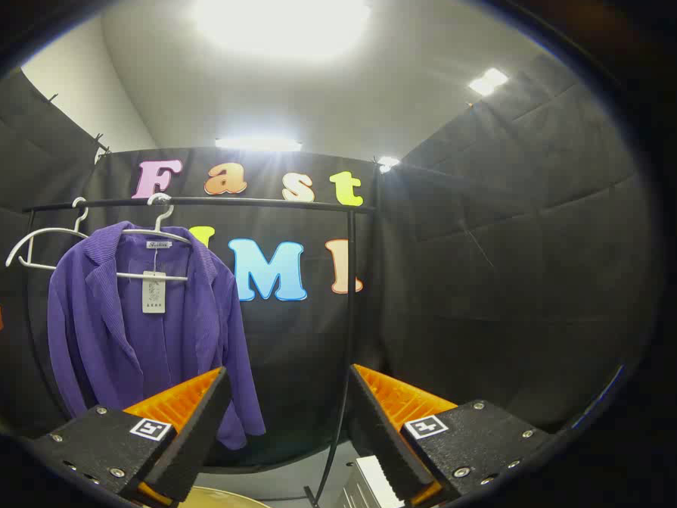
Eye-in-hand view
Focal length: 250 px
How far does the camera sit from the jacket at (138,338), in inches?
12.9 in
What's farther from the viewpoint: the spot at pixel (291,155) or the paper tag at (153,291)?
The spot at pixel (291,155)
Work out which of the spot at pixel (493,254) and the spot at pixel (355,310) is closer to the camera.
The spot at pixel (493,254)
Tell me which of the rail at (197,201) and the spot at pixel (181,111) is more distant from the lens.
The spot at pixel (181,111)
